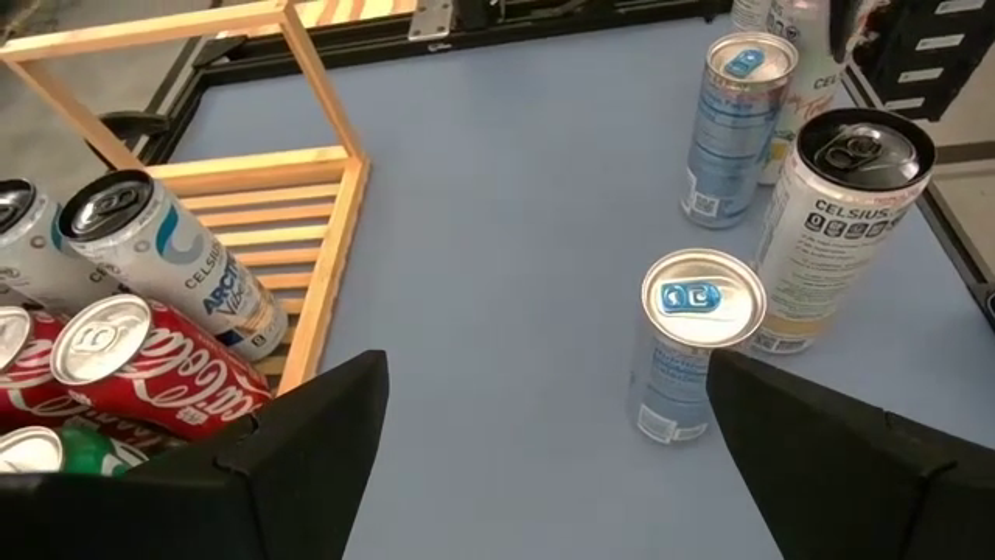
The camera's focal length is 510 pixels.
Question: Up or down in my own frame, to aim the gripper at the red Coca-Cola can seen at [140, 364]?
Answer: It's down in the gripper's frame.

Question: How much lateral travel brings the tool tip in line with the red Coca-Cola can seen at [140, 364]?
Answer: 7.9 inches to the left, roughly.

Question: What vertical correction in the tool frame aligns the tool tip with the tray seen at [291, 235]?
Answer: For the arm to point straight at the tray seen at [291, 235], its up/down shift in the end effector's frame is 2.3 inches down.

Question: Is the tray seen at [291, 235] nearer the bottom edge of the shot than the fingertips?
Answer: No.

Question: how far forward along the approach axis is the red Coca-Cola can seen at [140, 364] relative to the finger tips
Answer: 5.2 inches or so.

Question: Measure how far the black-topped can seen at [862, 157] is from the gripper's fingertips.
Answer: Distance is 8.2 inches.

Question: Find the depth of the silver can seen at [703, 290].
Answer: 8.8 inches, roughly.

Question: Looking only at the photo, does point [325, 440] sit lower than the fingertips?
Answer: Yes.

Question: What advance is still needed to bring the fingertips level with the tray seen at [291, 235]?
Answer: Still 13.7 inches.

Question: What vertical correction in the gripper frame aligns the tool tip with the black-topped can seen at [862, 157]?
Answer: The gripper should go 1.3 inches up.

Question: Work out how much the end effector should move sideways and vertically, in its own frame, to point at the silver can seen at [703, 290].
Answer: Go 3.1 inches to the right and 0.9 inches down.

